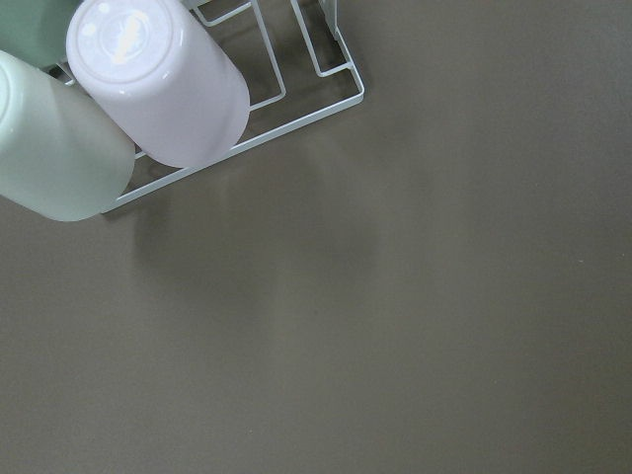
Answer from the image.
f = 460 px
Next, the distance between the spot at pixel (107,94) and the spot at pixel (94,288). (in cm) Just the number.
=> 19.9
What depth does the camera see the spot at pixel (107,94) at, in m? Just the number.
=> 0.200
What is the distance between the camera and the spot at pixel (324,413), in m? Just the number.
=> 0.336
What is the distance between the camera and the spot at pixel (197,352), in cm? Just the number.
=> 34.5
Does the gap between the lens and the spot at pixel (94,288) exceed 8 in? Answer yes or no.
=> yes
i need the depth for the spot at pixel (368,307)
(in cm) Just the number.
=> 34.3
